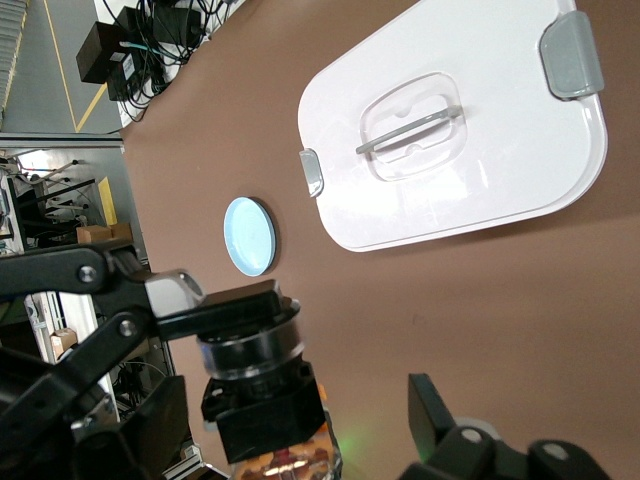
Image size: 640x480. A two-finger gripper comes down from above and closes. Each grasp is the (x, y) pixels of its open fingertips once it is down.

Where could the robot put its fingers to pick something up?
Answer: [[398, 123], [406, 149]]

